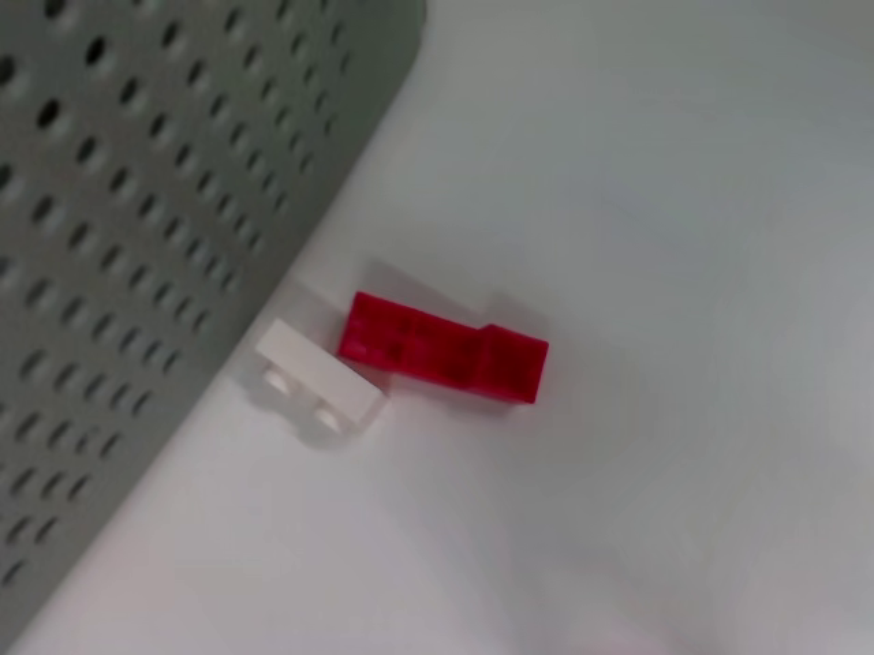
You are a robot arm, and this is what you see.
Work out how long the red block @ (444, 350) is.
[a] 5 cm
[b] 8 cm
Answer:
a
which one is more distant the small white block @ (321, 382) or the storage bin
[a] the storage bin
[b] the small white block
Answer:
b
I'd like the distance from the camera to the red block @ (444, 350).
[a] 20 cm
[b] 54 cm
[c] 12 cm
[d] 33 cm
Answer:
a
